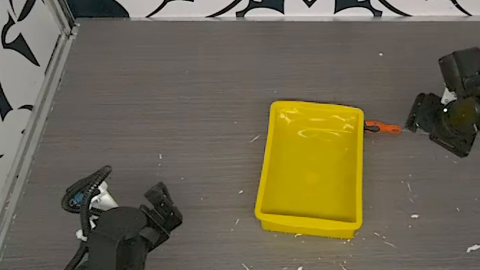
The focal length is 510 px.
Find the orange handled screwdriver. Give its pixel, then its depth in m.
(372, 126), 1.015 m
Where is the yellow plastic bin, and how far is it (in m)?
(311, 171), 0.988 m
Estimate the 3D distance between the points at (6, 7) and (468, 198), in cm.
98.4
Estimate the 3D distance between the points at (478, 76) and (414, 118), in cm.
15.4
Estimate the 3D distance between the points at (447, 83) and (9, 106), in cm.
86.3
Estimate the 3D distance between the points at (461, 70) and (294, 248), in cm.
41.8
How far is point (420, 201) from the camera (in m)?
0.949
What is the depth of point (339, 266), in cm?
86.8
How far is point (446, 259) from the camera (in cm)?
87.3
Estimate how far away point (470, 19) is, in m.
1.275
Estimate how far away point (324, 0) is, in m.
1.237
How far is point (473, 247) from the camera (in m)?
0.888
